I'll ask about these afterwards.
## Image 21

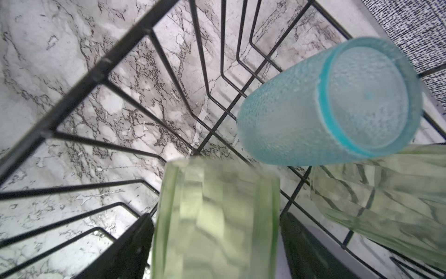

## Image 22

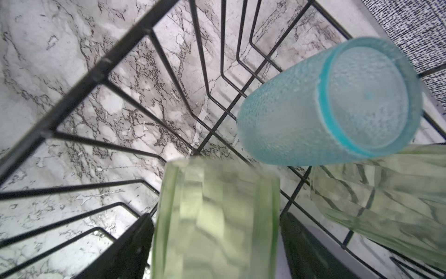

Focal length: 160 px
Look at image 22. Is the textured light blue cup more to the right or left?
Right
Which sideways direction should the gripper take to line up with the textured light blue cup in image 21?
Right
